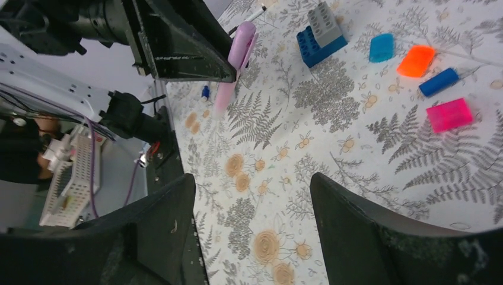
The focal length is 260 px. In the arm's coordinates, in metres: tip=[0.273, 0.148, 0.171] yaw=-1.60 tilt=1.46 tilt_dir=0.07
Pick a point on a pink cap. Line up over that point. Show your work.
Pink cap: at (449, 115)
Going straight down, the gripper lands at: (361, 228)
Error right in the image ≈ 0.105 m
Error up in the image ≈ 0.081 m
Image right, in the arm's axes = (cos(yaw), sin(yaw)) = (cos(-1.60), sin(-1.60)) = (-0.029, -1.000)
Image up, in the arm's axes = (-sin(yaw), cos(yaw)) = (1.000, -0.029)
Move = error right * image right + error up * image up = 0.105 * (-0.029, -1.000) + 0.081 * (1.000, -0.029) = (0.078, -0.107) m
Target = tip + move = (0.273, 0.148) + (0.078, -0.107) = (0.351, 0.041) m
Distance to move = sqrt(0.078^2 + (-0.107)^2) = 0.132 m
Already lined up (within 0.02 m)? 0.132 >= 0.02, so no
